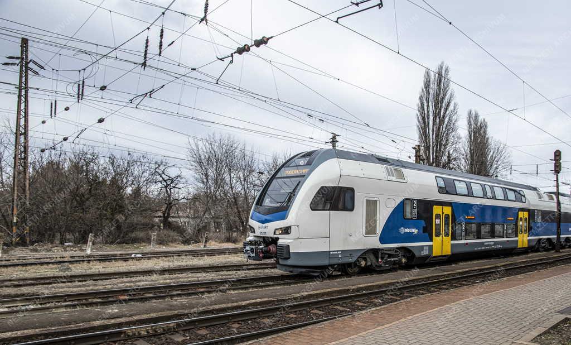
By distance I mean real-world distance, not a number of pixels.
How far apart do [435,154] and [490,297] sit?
92.1ft

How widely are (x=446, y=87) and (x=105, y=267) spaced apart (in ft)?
106

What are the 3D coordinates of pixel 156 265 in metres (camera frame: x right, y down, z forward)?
(-5.04, 3.63, 15.70)

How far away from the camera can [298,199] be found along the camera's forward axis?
10945 mm

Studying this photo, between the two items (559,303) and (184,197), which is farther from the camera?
(184,197)

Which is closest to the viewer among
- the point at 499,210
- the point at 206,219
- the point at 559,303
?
the point at 559,303

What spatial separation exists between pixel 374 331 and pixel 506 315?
9.66 ft

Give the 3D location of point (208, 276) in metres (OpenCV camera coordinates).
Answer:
(-2.45, 3.28, 12.76)

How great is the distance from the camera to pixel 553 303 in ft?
28.0

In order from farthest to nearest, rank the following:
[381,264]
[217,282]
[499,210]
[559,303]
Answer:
[499,210] → [381,264] → [217,282] → [559,303]

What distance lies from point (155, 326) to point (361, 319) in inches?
141

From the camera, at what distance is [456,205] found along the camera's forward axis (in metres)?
16.3

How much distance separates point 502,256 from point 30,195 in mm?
26970

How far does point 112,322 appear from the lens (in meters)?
6.23

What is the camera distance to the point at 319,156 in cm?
1176

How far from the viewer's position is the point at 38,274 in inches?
497

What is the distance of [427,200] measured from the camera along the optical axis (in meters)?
14.8

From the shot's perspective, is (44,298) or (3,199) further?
(3,199)

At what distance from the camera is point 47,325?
6078 mm

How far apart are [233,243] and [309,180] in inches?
841

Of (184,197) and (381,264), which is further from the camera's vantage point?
(184,197)

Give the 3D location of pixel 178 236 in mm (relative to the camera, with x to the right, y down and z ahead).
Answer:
(-7893, 4760, 29703)

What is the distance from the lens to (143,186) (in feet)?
96.5
